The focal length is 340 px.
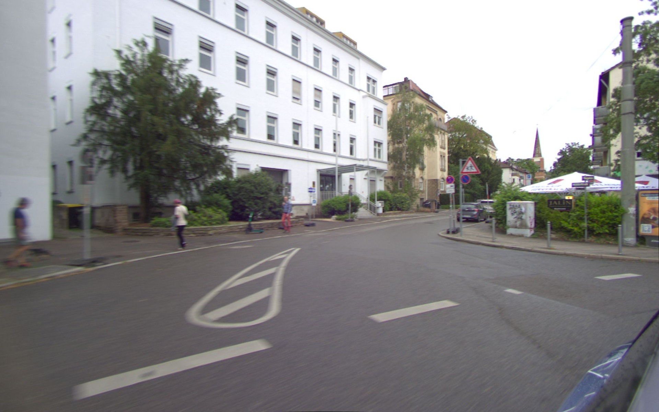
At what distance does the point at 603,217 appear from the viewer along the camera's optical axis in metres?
14.4

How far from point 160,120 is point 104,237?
5663mm

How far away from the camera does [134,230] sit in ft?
53.4

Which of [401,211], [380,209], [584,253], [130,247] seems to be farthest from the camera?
[401,211]

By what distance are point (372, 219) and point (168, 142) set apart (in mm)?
16878

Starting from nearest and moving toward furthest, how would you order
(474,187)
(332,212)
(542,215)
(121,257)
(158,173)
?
(121,257) < (542,215) < (158,173) < (332,212) < (474,187)

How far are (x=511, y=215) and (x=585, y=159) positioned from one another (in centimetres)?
8161

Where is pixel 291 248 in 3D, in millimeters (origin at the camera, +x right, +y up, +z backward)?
(-1019, -1379, -10468)

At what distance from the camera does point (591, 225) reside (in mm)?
14526

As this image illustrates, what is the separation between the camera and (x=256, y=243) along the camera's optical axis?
1300cm

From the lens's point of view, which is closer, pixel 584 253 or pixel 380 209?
pixel 584 253

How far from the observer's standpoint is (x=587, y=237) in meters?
14.8

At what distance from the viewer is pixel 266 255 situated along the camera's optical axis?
9.07m

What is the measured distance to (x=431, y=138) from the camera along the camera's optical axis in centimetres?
4473

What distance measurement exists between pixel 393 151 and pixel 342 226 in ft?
112

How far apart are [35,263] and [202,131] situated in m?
12.1

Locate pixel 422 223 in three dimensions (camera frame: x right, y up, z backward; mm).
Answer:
(6670, -1395, -23384)

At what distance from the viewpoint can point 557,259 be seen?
955 cm

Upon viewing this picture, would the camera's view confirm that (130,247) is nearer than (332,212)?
Yes

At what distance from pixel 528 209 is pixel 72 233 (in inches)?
869

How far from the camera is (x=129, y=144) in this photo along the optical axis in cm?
1631

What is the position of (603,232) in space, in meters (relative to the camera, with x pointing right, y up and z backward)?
(11.86, -1.24, -14.53)

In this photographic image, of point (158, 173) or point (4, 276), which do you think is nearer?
point (4, 276)
